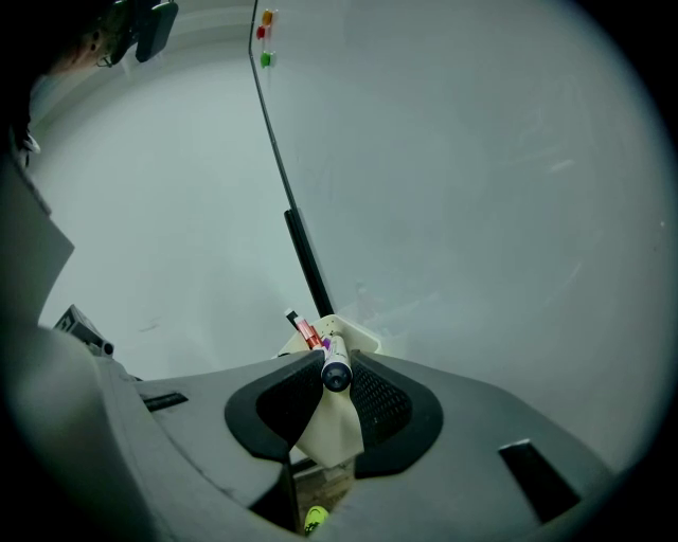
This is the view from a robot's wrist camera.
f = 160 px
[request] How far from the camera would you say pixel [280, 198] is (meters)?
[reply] 0.23 meters
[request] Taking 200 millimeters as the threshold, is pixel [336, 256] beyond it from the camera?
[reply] no
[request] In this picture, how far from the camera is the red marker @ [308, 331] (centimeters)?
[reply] 18 centimeters
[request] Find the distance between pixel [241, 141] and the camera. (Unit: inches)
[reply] 8 inches
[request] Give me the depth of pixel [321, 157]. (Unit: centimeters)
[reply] 10 centimeters
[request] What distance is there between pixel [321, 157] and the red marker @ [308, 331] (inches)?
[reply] 7 inches
